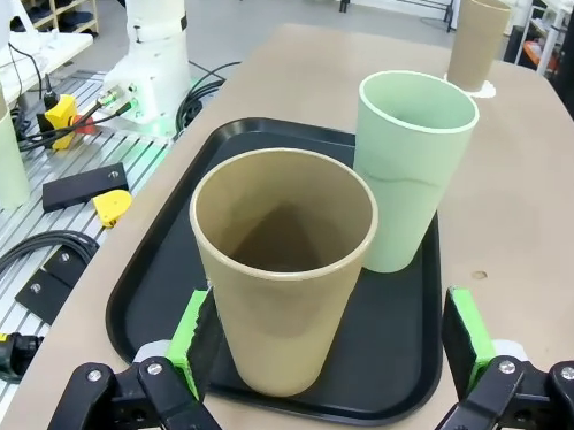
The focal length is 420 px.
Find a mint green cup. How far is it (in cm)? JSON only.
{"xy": [411, 184], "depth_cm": 28.4}
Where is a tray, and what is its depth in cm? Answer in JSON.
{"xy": [381, 373], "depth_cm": 28.8}
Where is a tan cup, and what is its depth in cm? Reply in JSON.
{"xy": [483, 14], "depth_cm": 57.3}
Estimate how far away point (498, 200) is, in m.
0.459
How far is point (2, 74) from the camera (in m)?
0.758
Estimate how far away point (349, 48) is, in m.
0.753
